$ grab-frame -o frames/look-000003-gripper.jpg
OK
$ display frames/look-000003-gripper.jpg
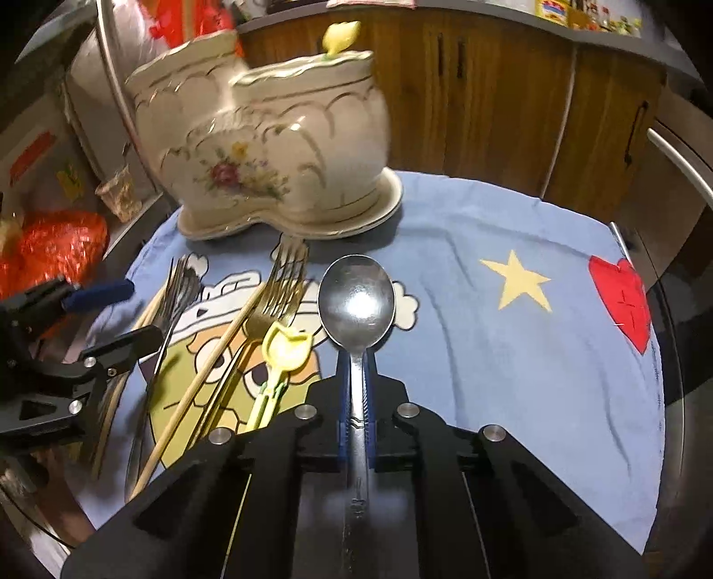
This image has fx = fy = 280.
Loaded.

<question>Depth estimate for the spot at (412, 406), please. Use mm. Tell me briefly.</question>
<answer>80 millimetres.</answer>
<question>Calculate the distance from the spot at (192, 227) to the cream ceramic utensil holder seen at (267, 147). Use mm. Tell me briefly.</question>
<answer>Straight line: 107 millimetres.</answer>
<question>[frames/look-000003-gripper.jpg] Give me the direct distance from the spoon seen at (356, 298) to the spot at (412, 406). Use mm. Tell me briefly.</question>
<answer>69 millimetres or so.</answer>
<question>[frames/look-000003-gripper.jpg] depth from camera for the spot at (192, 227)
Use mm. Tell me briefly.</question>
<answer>Looks like 184 millimetres.</answer>
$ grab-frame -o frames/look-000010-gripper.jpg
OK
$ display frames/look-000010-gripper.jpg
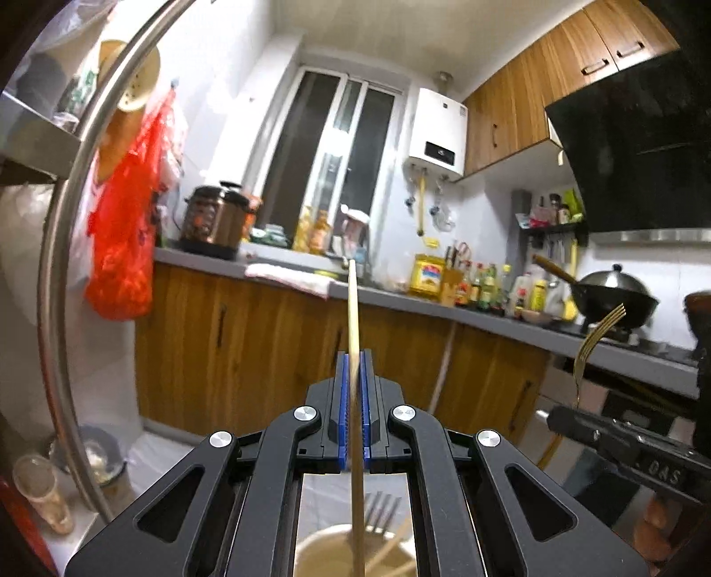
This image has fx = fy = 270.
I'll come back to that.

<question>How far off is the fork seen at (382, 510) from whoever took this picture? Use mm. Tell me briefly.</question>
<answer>771 millimetres from the camera.</answer>
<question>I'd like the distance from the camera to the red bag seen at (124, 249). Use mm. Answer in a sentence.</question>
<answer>It's 506 millimetres away.</answer>
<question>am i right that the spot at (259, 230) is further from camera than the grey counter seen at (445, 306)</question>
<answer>yes</answer>
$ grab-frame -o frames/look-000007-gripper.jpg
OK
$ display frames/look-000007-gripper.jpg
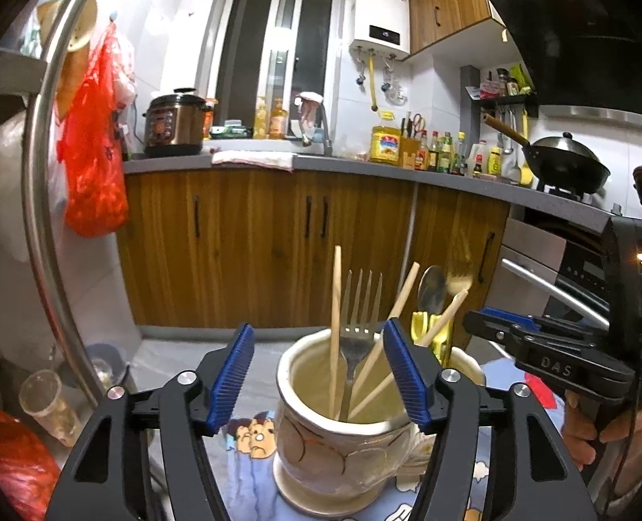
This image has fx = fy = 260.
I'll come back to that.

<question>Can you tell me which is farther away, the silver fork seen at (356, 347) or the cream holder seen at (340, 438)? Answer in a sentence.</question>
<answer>That would be the silver fork.</answer>
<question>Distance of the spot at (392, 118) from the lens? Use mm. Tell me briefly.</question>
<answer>1237 millimetres from the camera.</answer>
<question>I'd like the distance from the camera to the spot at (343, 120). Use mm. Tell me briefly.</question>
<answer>Approximately 1316 millimetres.</answer>
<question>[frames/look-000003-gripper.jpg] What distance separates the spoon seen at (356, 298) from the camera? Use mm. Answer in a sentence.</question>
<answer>I'd say 139 millimetres.</answer>
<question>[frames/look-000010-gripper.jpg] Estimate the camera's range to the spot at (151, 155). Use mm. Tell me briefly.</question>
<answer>About 530 millimetres from the camera.</answer>
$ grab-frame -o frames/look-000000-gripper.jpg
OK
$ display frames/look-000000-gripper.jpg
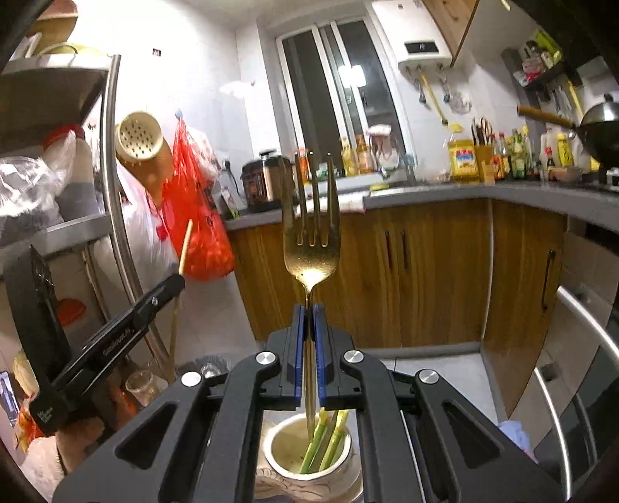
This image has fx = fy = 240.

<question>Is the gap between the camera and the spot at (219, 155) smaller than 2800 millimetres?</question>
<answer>yes</answer>
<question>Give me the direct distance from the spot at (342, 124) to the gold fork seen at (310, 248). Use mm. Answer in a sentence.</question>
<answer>I'd say 1592 millimetres.</answer>
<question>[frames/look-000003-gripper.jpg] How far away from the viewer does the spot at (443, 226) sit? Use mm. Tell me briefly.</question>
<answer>Depth: 180 millimetres.</answer>
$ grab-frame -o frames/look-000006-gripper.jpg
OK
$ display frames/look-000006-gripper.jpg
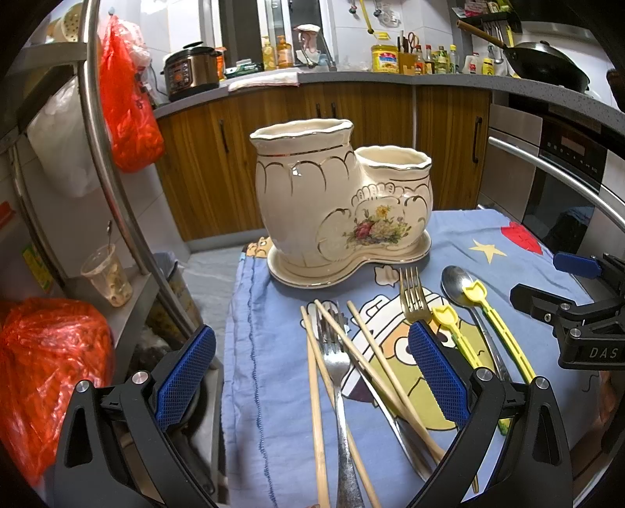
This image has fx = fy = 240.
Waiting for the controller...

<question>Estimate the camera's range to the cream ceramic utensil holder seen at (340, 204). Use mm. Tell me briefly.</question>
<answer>178 millimetres or so.</answer>
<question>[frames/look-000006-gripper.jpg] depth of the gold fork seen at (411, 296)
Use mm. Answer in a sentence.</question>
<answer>It's about 220 millimetres away.</answer>
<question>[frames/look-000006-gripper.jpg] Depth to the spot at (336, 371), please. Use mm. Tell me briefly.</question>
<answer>Close to 170 millimetres.</answer>
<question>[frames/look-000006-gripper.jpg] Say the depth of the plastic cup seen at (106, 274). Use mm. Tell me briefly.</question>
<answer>262 millimetres or so.</answer>
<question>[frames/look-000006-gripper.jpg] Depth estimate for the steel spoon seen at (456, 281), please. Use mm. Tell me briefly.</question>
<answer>About 220 millimetres.</answer>
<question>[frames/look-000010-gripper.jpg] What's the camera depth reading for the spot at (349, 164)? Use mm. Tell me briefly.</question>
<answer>1577 millimetres from the camera.</answer>
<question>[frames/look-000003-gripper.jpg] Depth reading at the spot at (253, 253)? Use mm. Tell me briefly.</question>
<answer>Roughly 190 millimetres from the viewpoint.</answer>
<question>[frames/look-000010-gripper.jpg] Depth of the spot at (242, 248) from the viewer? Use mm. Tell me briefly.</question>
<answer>1315 millimetres from the camera.</answer>
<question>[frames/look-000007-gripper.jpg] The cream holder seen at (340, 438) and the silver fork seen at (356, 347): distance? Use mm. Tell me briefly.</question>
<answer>68 millimetres</answer>
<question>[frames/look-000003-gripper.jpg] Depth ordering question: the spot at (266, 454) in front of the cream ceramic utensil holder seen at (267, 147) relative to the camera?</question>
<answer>yes</answer>
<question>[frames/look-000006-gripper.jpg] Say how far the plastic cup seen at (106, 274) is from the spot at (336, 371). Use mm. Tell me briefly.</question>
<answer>347 millimetres or so.</answer>
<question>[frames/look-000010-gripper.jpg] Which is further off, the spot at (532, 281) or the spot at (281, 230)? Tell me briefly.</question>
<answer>Probably the spot at (281, 230).</answer>
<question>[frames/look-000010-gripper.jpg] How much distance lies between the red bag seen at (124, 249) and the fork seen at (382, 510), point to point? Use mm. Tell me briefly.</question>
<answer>Somewhere around 1169 millimetres.</answer>
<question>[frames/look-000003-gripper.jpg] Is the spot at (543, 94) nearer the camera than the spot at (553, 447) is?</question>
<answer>no</answer>
